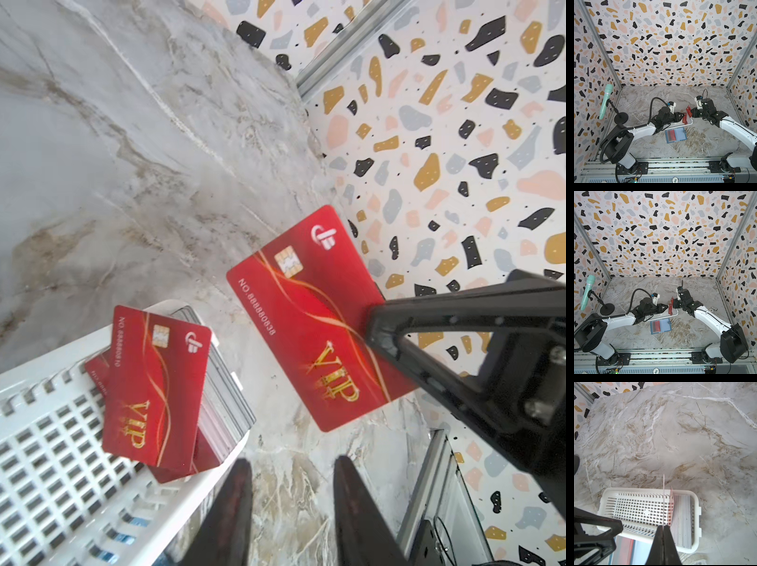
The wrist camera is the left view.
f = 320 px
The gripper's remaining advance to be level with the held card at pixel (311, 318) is 6 cm.
